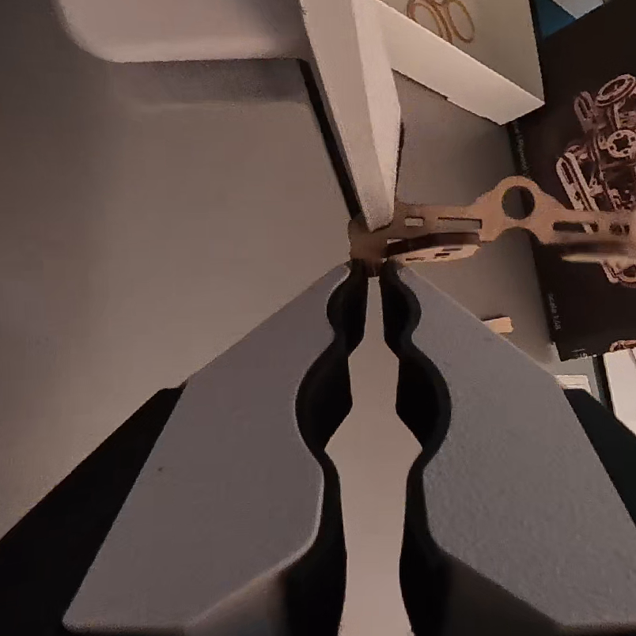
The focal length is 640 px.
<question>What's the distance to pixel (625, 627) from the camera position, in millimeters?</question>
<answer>61mm</answer>
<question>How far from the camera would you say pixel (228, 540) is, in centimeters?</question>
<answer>7.4cm</answer>
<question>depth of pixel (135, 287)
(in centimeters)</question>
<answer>21.5cm</answer>
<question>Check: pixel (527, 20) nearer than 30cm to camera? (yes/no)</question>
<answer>no</answer>
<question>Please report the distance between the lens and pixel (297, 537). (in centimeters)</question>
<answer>7.3cm</answer>
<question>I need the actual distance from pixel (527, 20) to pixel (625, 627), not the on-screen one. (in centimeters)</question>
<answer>41.3cm</answer>
